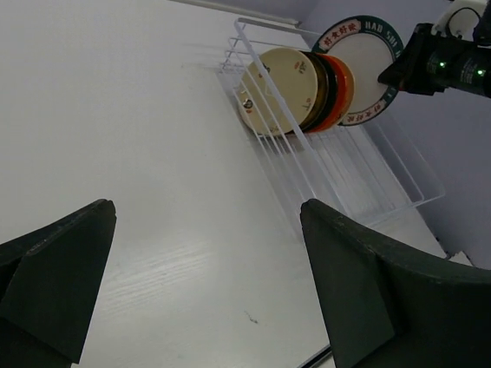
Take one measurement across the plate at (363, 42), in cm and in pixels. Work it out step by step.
Physical size ≈ 18.5 cm
Edges: (347, 18), (381, 112)
Size in pixels = √((381 − 347)² + (112 − 18)²) = 100 px
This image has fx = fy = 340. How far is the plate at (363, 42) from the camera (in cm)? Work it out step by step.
Depth = focal length × physical size / size in pixels = 340 × 18.5 / 100 = 62.9 cm
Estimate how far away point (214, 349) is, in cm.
38.3
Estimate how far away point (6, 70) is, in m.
0.43
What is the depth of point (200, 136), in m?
0.54
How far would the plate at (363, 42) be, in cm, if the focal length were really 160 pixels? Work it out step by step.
Depth = focal length × physical size / size in pixels = 160 × 18.5 / 100 = 29.6 cm
